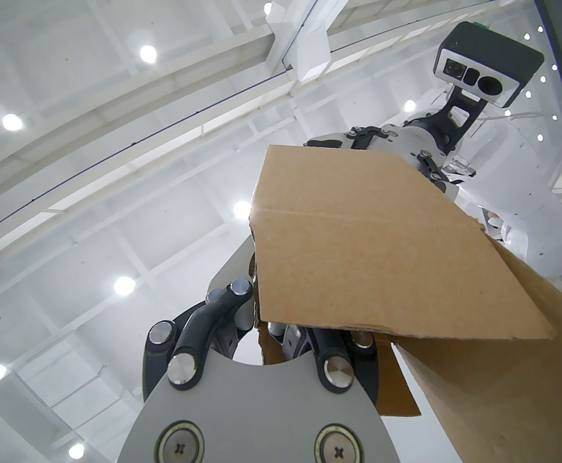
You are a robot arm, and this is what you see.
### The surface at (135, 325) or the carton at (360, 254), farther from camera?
the surface at (135, 325)

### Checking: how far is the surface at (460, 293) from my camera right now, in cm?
~6.5 centimeters

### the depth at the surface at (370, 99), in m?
~3.962 meters

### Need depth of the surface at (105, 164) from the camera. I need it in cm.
~294.4 centimeters

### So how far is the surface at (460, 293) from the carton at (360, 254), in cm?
~3.4 centimeters

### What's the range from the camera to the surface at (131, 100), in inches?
~121.0 inches

